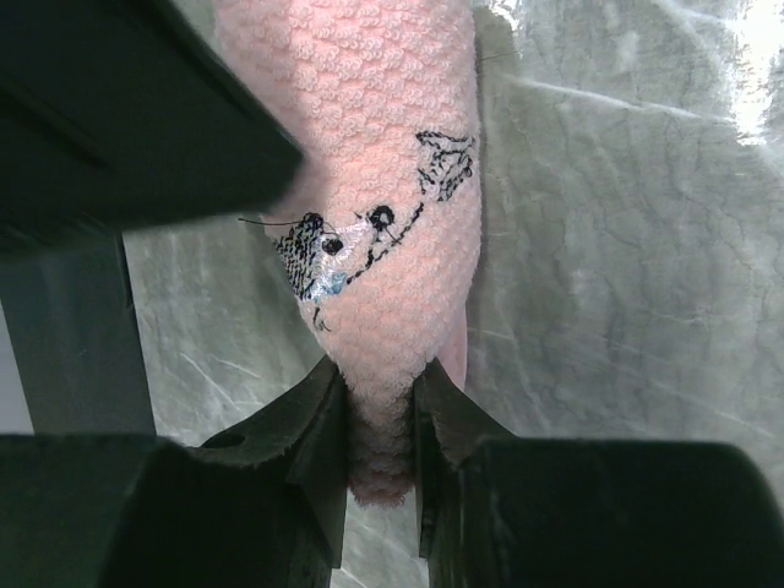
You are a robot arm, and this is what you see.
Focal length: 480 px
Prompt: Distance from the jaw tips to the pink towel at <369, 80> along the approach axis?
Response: 2 centimetres

